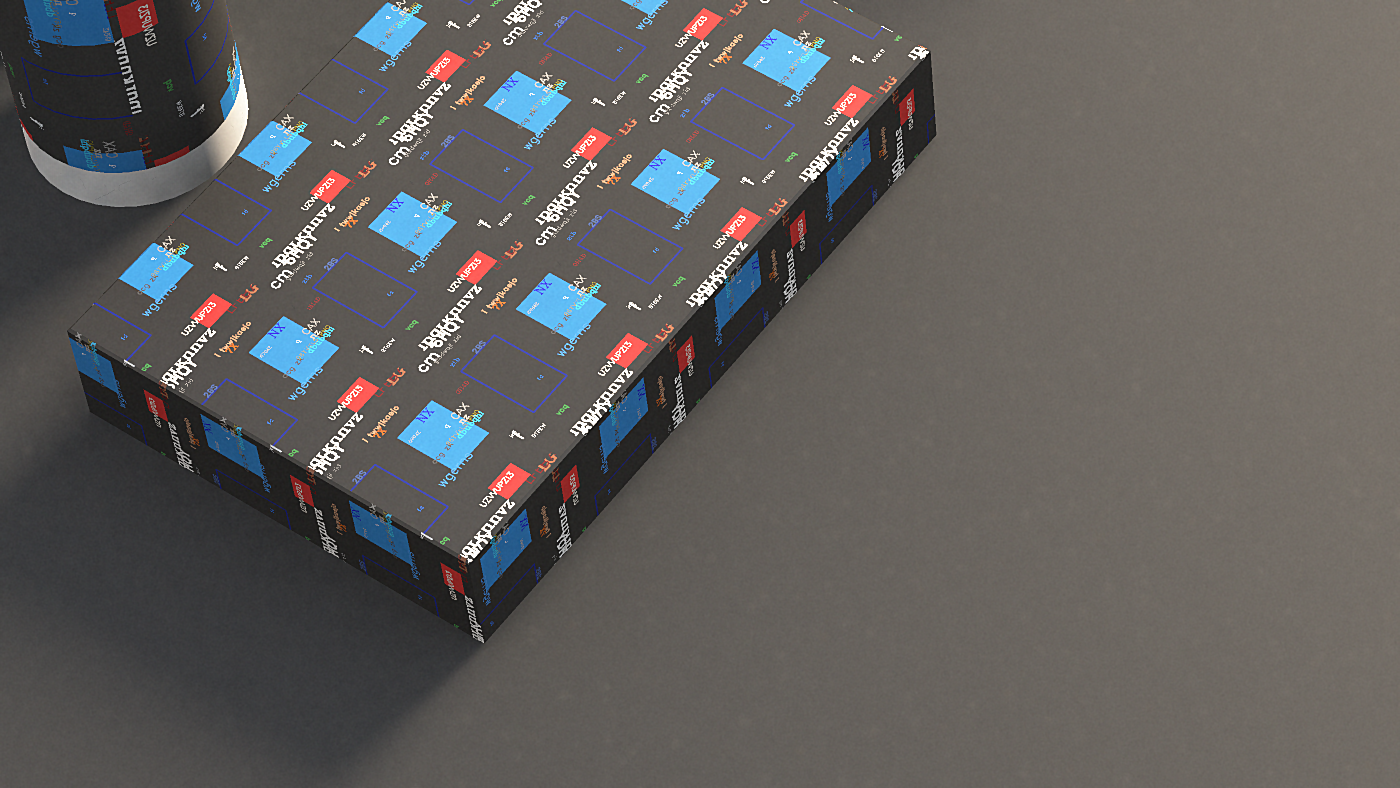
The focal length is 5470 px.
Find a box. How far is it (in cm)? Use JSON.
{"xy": [498, 269], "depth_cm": 144.1}
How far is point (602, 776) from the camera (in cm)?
138.8
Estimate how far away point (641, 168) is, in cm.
145.8
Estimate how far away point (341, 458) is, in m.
1.41
